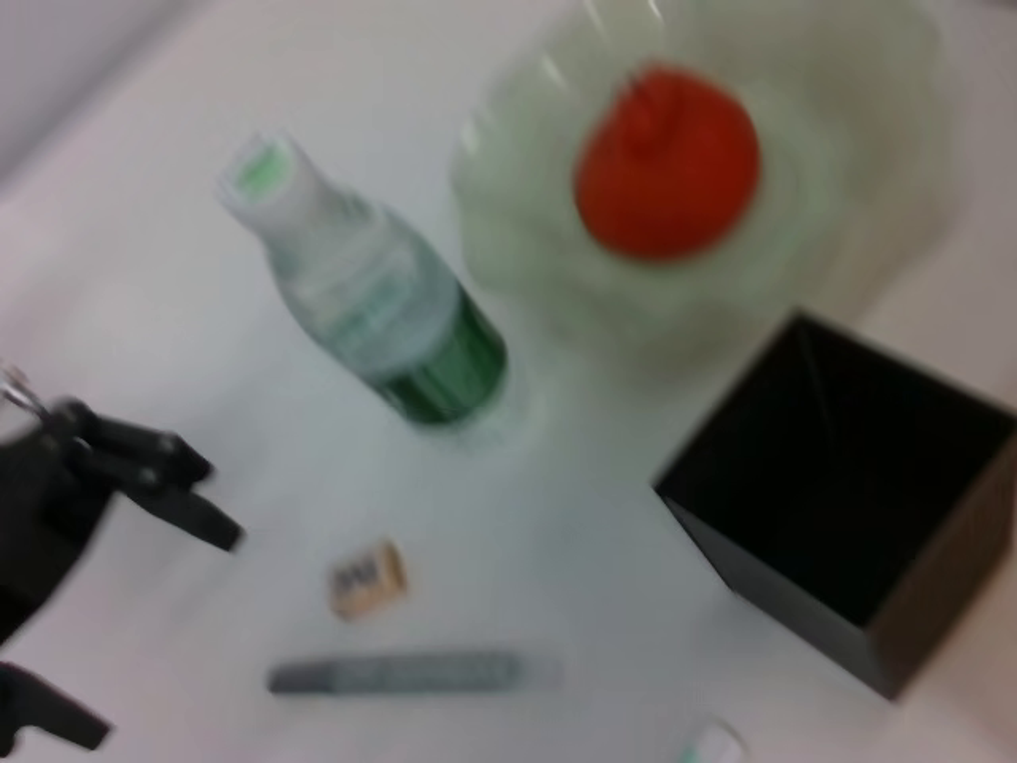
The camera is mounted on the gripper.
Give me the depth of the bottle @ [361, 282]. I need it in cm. 34.9cm.
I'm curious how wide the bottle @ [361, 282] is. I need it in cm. 5.5cm.
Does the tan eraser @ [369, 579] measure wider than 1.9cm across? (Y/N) Y.
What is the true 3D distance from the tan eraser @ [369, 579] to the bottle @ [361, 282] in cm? 14.3cm.
